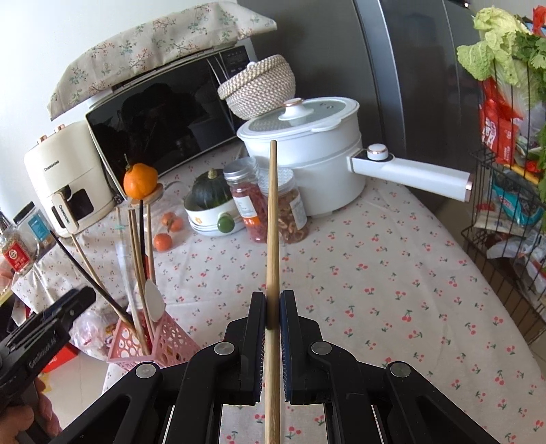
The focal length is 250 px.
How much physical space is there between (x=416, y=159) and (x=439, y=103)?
0.215 m

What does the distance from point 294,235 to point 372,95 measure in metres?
0.414

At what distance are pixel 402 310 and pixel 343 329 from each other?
0.261 ft

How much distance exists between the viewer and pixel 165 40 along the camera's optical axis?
0.436m

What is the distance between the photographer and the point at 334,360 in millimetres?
61

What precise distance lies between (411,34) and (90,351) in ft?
4.402

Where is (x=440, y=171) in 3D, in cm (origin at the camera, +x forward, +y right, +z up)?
(30.6, 23.9, 8.5)

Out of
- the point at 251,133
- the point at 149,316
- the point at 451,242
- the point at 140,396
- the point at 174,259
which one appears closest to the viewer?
the point at 140,396

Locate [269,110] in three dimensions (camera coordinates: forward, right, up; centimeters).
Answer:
(49.1, -1.1, 25.0)

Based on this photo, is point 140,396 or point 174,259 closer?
point 140,396

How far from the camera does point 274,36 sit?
65.3cm

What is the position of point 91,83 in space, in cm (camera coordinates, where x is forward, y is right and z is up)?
(38.1, -40.4, 32.3)

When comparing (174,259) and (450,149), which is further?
(450,149)

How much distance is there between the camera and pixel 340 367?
0.058m

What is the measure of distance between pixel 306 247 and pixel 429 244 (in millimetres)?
206

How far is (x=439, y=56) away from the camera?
49.7 centimetres

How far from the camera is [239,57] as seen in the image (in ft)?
1.824

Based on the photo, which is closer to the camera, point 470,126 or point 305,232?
point 305,232

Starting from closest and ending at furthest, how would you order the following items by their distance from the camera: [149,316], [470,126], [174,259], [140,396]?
[140,396] → [149,316] → [174,259] → [470,126]

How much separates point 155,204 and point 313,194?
13.09 inches

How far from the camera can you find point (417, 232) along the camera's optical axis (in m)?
0.374

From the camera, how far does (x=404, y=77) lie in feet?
1.497

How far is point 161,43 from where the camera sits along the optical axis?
43.6cm
